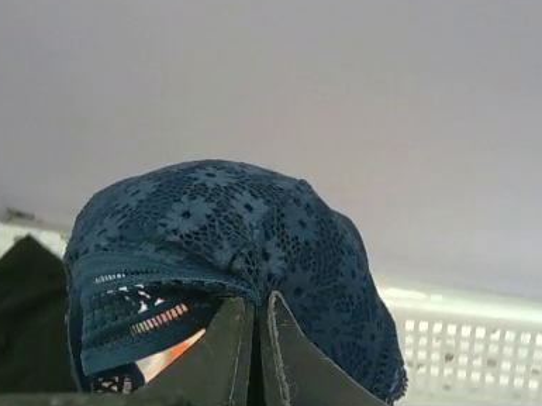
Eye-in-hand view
Find the distance between the spot at [434, 189] and the camera. Give it in mm. Format: JSON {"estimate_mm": 513}
Find the distance between the spot at [385, 231] and the camera. Give it in mm. Format: JSON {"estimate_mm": 569}
Find the distance between the spot at [133, 192] and the camera. Give it in mm. Format: JSON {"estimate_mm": 153}
